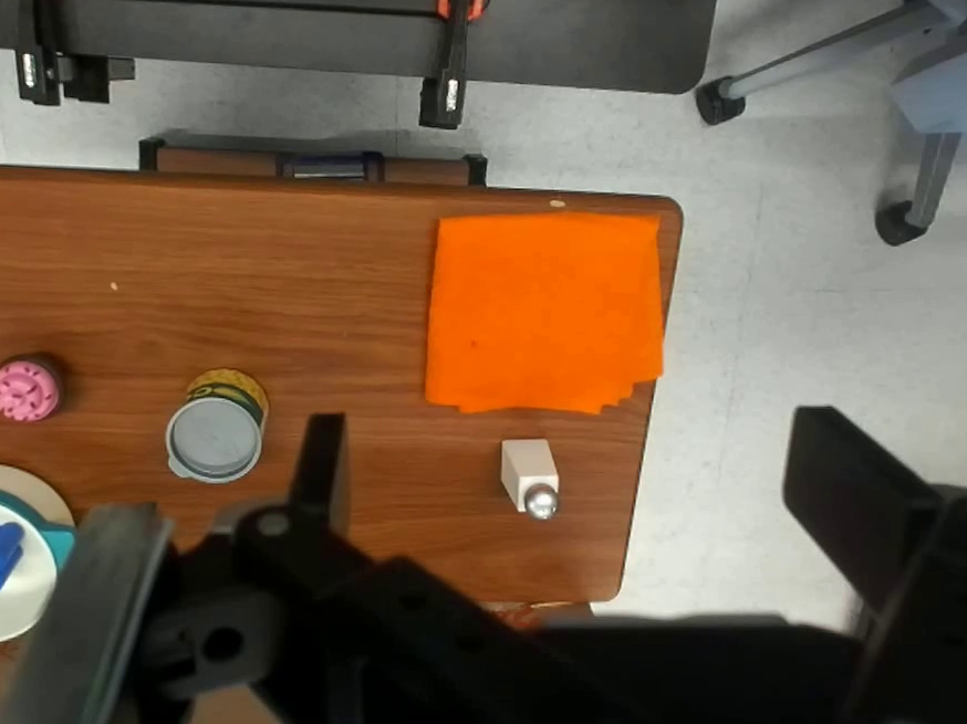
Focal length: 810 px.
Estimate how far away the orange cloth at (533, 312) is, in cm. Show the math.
Real span ≈ 17.5 cm
Endpoints: (429, 311), (661, 315)
Span in the image = sqrt((661 - 429)^2 + (315 - 311)^2) = 232 px
Depth = focal length * real span / span in the image = 810 * 17.5 / 232 = 61.1 cm
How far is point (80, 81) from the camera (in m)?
0.575
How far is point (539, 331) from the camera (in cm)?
60.7
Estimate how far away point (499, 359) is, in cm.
61.2
